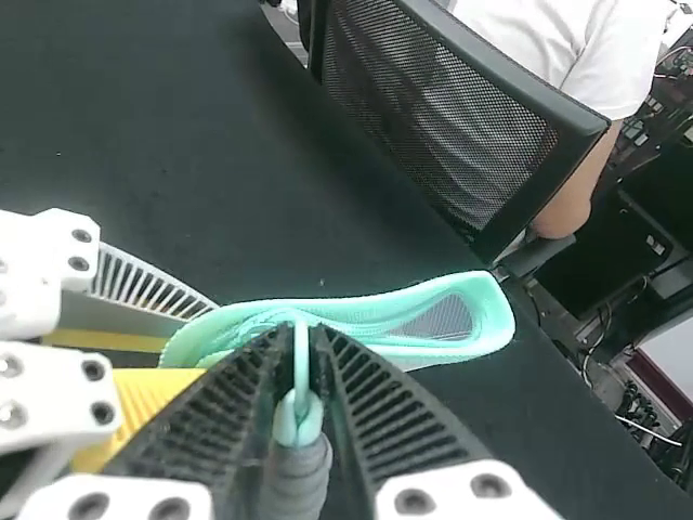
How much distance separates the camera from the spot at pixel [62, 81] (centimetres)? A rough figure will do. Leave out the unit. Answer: 41
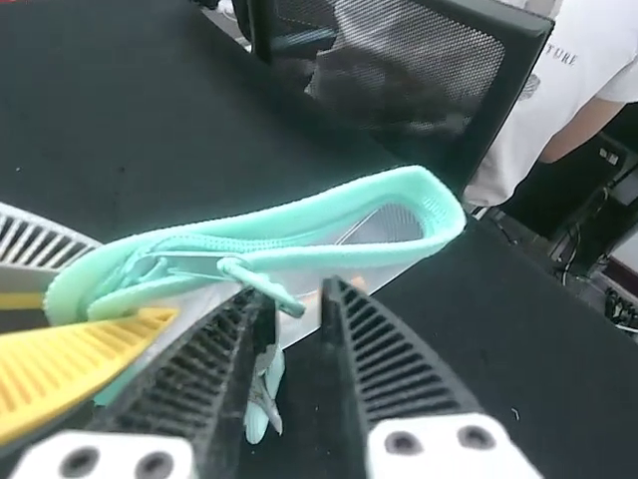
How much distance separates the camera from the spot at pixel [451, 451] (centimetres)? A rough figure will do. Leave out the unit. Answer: 7
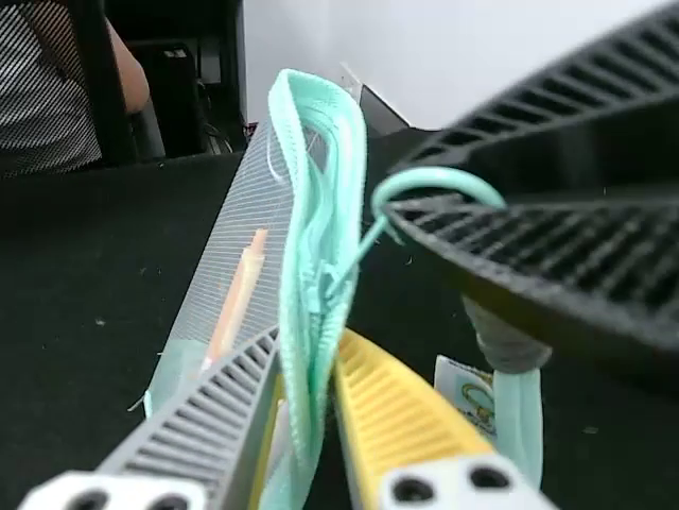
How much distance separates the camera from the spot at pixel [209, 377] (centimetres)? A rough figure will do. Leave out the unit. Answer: 10
